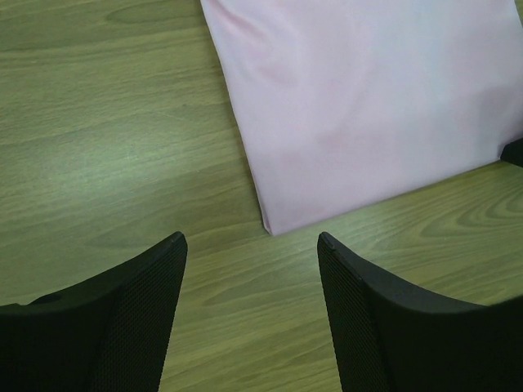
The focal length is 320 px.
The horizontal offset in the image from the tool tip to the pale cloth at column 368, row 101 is 83 millimetres right.
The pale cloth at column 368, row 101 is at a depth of 235 millimetres.
